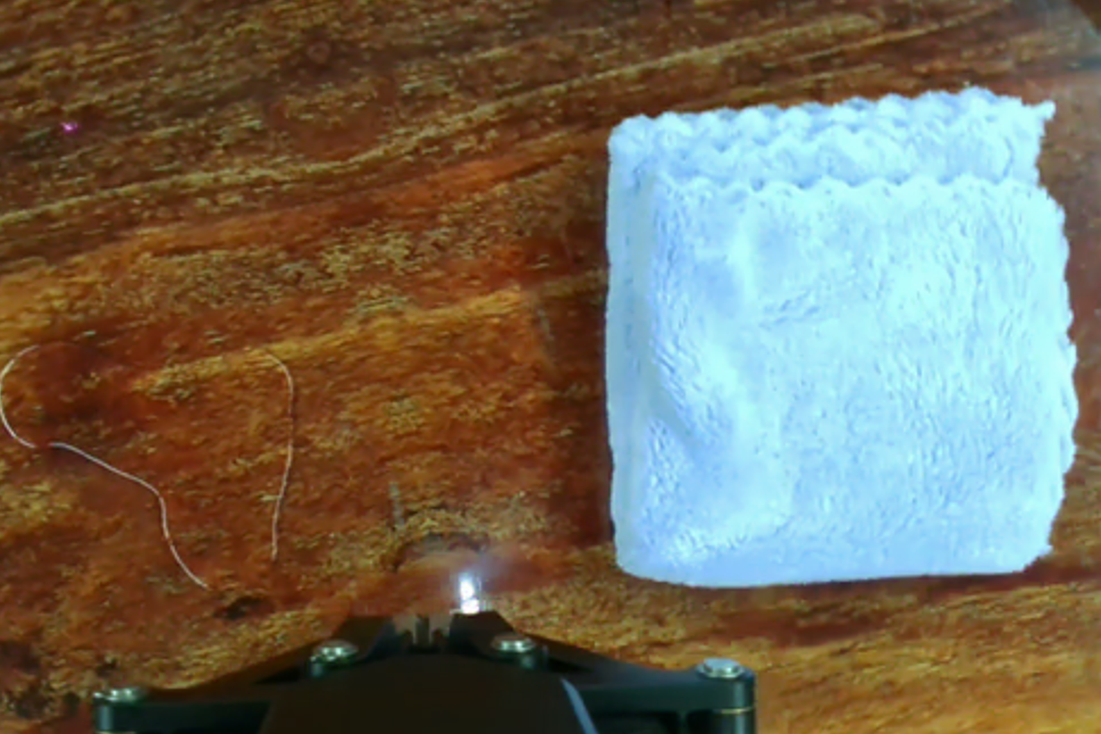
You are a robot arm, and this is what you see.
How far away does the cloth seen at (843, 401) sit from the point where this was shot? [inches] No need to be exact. Roughly 13 in.
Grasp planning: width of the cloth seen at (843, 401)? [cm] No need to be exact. Approximately 15 cm.
